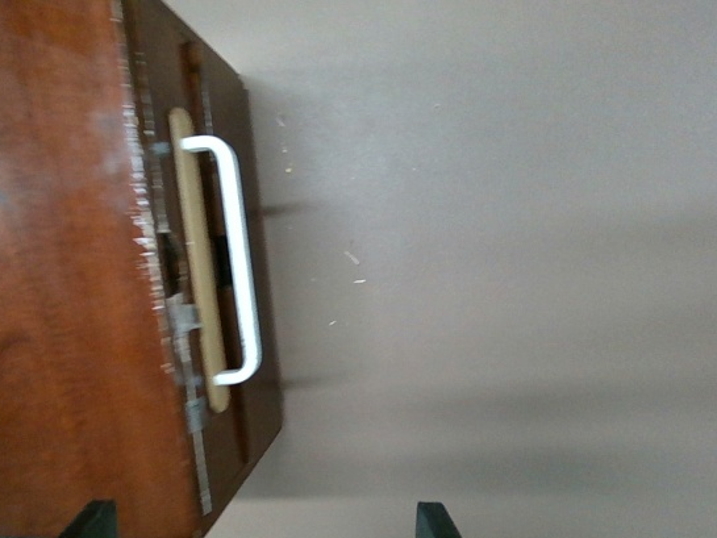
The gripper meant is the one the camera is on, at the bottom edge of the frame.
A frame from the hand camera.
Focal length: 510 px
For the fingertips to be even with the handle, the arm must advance 17.8 cm.
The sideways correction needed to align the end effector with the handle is 5.7 cm left.
